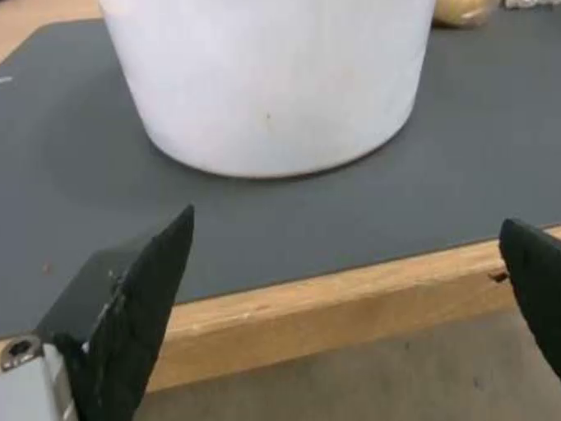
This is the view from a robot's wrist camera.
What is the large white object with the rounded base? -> It appears to be a white container, such as a bowl or tub, with sides that taper toward its base.
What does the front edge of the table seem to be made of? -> The front edge of the table seems to be made of wood.
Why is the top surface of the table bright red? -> The top surface of the table is not bright red; it is dark grey.
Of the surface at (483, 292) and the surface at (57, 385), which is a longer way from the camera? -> surface at (483, 292)
